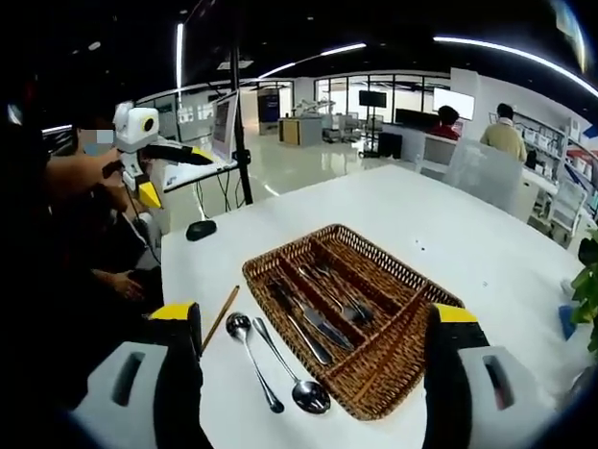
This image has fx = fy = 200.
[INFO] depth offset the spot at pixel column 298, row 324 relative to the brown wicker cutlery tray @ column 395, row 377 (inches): 4.0
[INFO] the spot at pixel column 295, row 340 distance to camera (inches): 9.9
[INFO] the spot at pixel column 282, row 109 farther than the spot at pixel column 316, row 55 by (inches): 95.9
